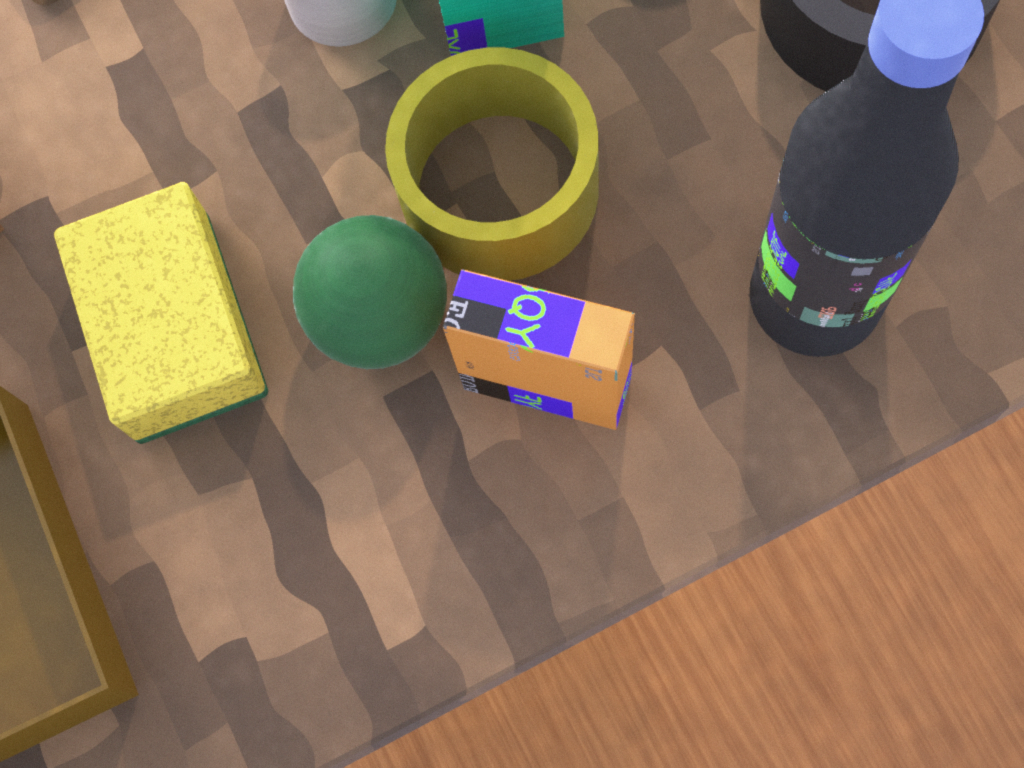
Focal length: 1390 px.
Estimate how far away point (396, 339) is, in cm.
58.1
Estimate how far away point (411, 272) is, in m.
0.577
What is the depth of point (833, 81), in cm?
64.2
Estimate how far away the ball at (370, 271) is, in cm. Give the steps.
True size ≈ 6.5 cm
Opposite edges: (370, 215), (370, 368)
Size in pixels = 368 − 215 = 153 px
Distance from the camera = focal length × true size ÷ size in pixels = 1390 × 6.5 ÷ 153 = 59.1 cm
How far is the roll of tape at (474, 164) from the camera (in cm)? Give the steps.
True size ≈ 9.2 cm
Opposite edges: (387, 164), (598, 164)
Size in pixels = 598 − 387 = 211 px
Distance from the camera = focal length × true size ÷ size in pixels = 1390 × 9.2 ÷ 211 = 60.6 cm
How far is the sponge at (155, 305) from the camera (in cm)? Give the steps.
True size ≈ 10.3 cm
Opposite edges: (121, 205), (195, 423)
Size in pixels = √((195 − 121)² + (423 − 205)²) = 230 px
Distance from the camera = focal length × true size ÷ size in pixels = 1390 × 10.3 ÷ 230 = 62.2 cm
